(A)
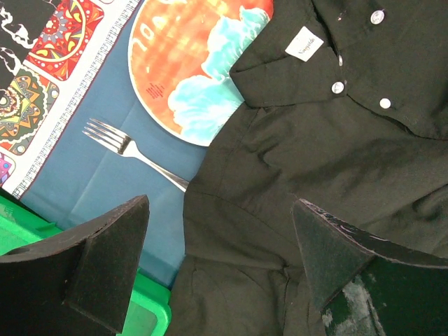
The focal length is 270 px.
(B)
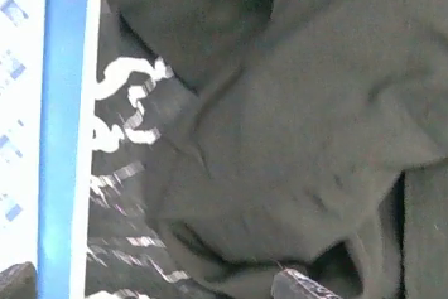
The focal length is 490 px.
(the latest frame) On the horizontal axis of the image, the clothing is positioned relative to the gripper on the right.
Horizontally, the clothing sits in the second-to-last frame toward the right.
